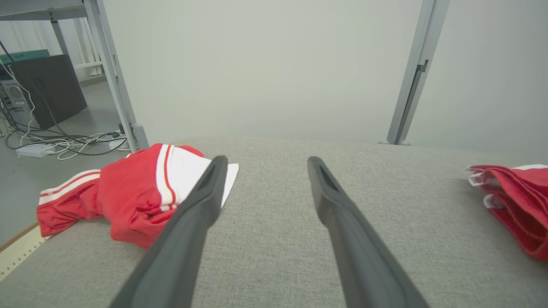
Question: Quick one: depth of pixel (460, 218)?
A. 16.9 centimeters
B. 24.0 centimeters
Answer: B

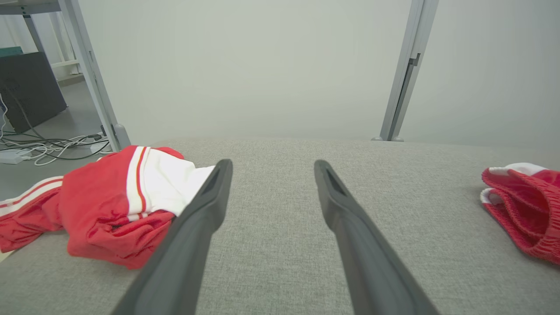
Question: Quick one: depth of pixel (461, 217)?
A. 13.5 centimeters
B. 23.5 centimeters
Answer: B

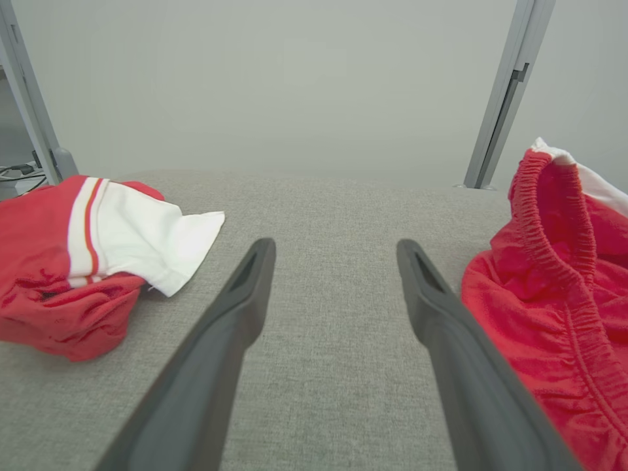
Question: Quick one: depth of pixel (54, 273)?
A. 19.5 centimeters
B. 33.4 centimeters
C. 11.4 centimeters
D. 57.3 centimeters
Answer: A

